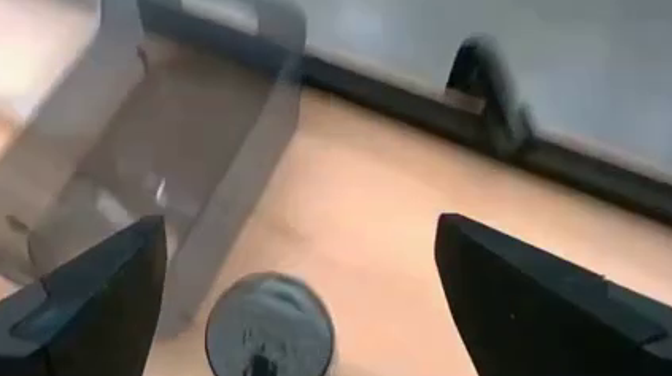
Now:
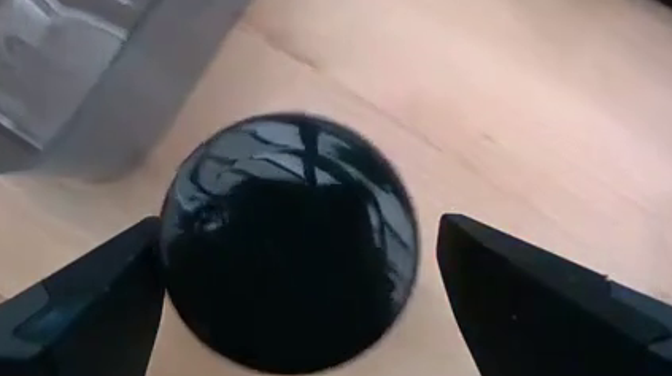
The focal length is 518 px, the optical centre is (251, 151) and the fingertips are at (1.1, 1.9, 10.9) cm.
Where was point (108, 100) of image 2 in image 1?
[170, 281]
